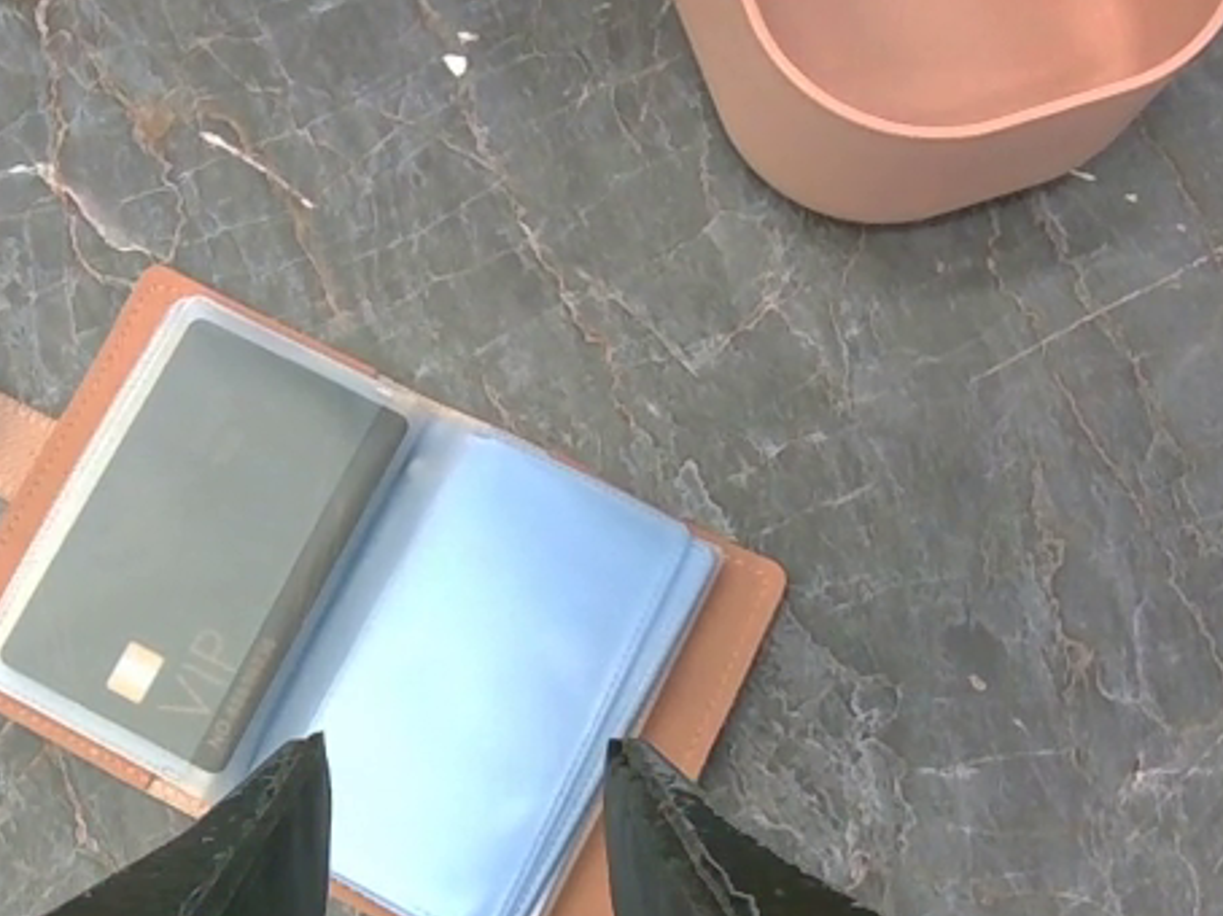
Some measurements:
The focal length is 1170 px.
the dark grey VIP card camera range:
24.4 centimeters.
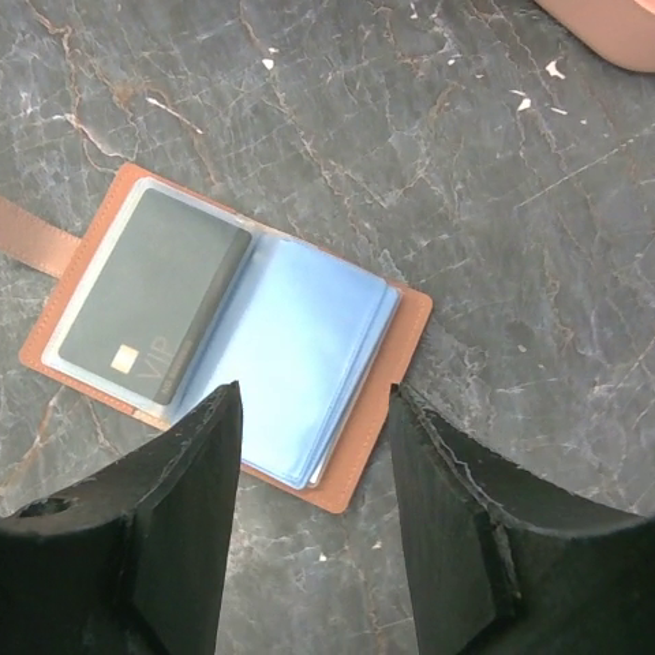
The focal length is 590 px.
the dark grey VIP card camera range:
25.6 centimeters.
